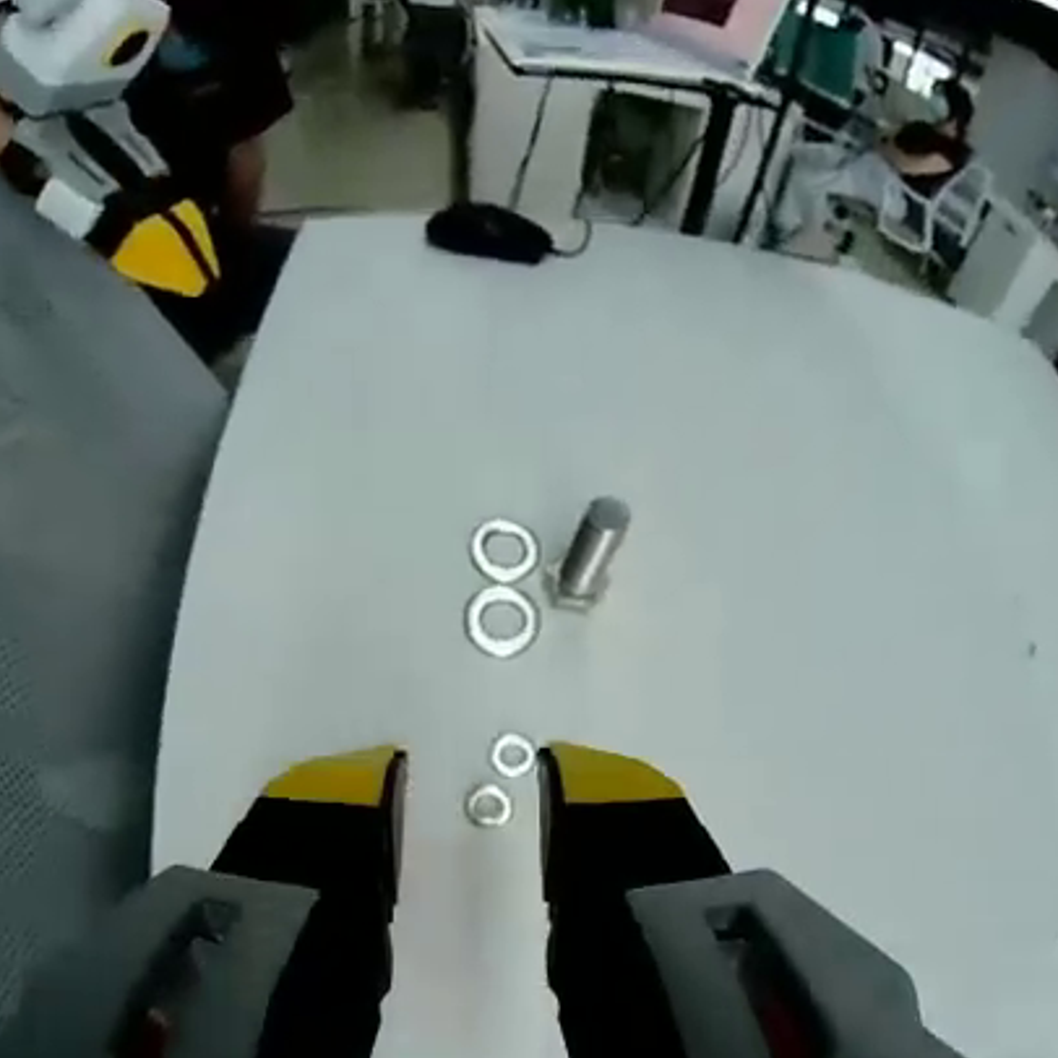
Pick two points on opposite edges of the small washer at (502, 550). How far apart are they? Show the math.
Real size: about 3.7 cm
Opposite edges: (472, 535), (535, 566)
Size in the image = sqrt((535 - 472)^2 + (566 - 535)^2) = 70 px
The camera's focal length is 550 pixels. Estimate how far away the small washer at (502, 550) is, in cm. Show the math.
Depth = focal length * real size / size in the image = 550 * 3.7 / 70 = 29.1 cm
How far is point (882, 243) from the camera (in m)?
2.495
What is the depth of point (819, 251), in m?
1.905
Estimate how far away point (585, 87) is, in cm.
157.3
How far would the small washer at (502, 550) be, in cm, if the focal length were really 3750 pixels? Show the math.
Depth = focal length * real size / size in the image = 3750 * 3.7 / 70 = 198.2 cm
